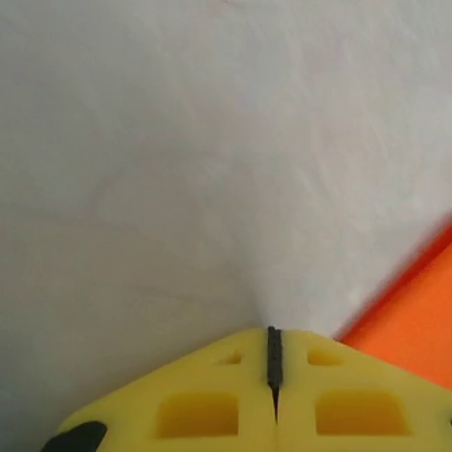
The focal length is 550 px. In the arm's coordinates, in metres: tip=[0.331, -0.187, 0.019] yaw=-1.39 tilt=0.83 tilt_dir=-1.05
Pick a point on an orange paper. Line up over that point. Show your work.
Orange paper: pixel (441, 299)
Spot straight below the gripper: (262, 353)
Error right in the picture: about 0.058 m
Error up in the picture: about -0.010 m, after correcting for the viewing angle (in raw pixels, the point is above the landing spot)
Picture right, in the arm's axes = (cos(yaw), sin(yaw)) = (cos(-1.39), sin(-1.39)) = (0.180, -0.984)
Picture up, in the arm's axes = (-sin(yaw), cos(yaw)) = (0.984, 0.180)
Move = error right * picture right + error up * picture up = 0.058 * (0.180, -0.984) + (-0.010) * (0.984, 0.180) = (0.001, -0.059) m
Goal = tip + move = (0.331, -0.187) + (0.001, -0.059) = (0.332, -0.246) m
Distance to move = sqrt(0.001^2 + (-0.059)^2) = 0.059 m
Lined up already (within 0.02 m)? 0.059 >= 0.02, so no
